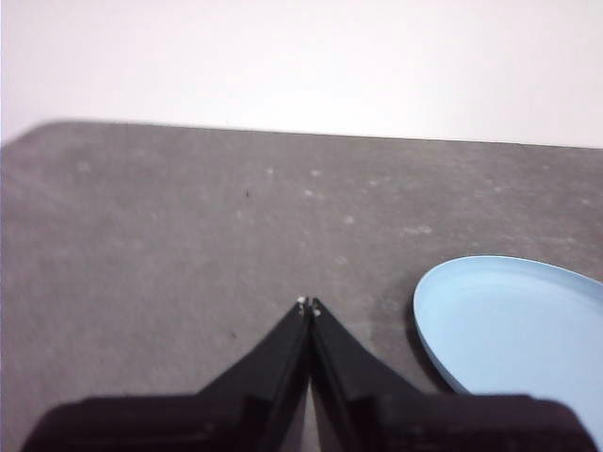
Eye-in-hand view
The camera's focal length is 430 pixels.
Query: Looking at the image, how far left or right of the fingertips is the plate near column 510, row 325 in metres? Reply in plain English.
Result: I need to move sideways to line up with the plate, and the move is 0.160m right.
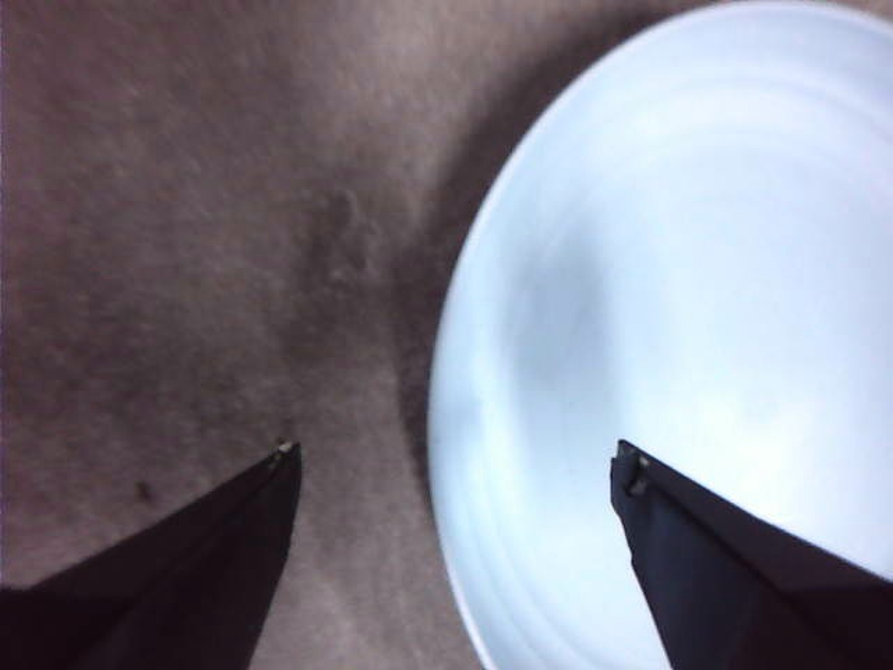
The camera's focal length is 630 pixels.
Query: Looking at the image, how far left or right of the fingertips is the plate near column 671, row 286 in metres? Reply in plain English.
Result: I need to move sideways to line up with the plate, and the move is 0.058m right.
